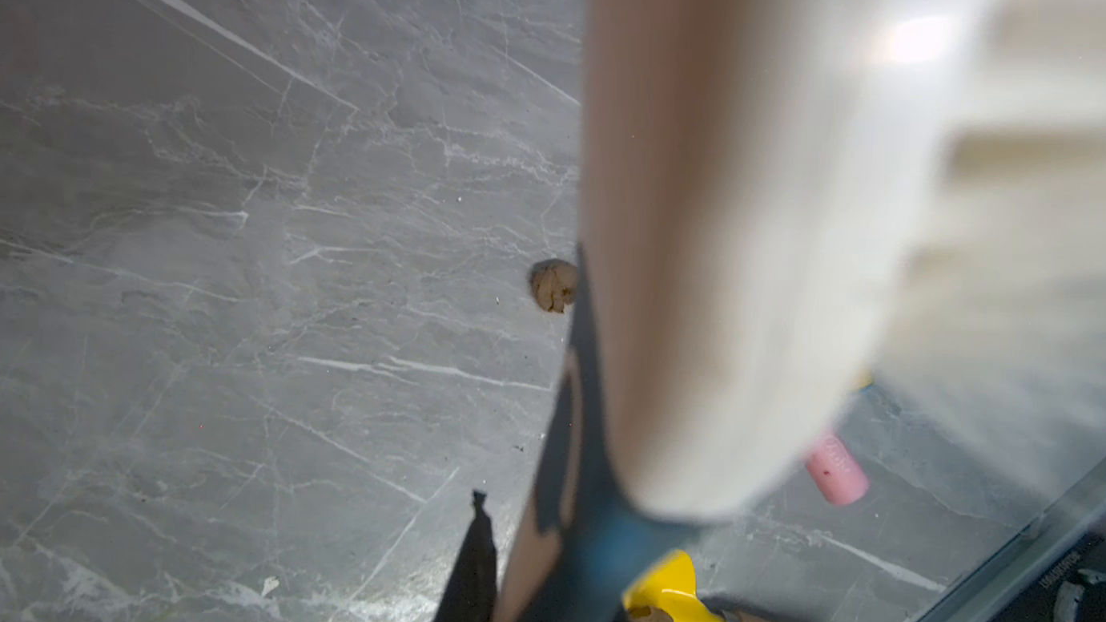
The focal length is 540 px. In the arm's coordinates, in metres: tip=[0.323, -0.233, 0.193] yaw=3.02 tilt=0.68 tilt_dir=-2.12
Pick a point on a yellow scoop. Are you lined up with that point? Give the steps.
Yellow scoop: pixel (668, 599)
Going straight down, the gripper lands at: (416, 403)
Error right in the image ≈ 0.133 m
Error up in the image ≈ -0.100 m
Image right, in the arm's axes = (cos(yaw), sin(yaw)) = (cos(3.02), sin(3.02)) = (-0.993, 0.121)
Image up, in the arm's axes = (-sin(yaw), cos(yaw)) = (-0.121, -0.993)
Move = error right × image right + error up × image up = 0.133 × (-0.993, 0.121) + (-0.100) × (-0.121, -0.993) = (-0.120, 0.115) m
Goal = tip + move = (0.323, -0.233) + (-0.120, 0.115) = (0.203, -0.118) m
Length of the move = √((-0.120)² + 0.115²) = 0.166 m
Lined up (within 0.02 m)? 0.166 ≥ 0.02, so no
